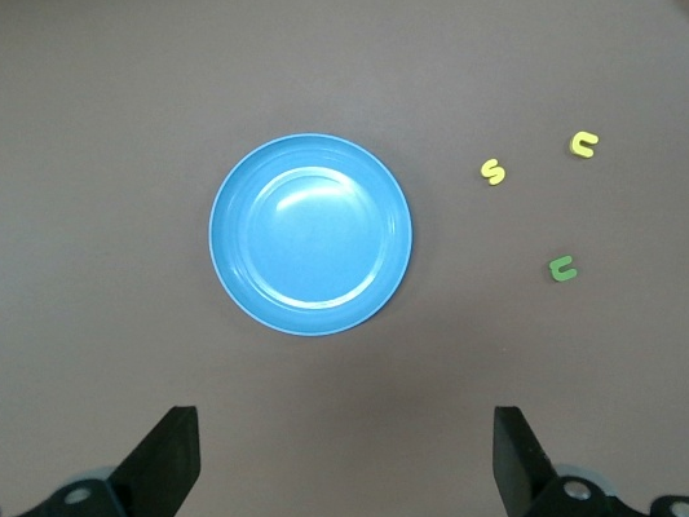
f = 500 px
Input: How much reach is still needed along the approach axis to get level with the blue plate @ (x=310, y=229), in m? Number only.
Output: 0.347
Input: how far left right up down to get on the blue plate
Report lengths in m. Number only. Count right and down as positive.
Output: (-0.059, -0.030)
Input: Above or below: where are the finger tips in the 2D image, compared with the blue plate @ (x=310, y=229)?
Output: below
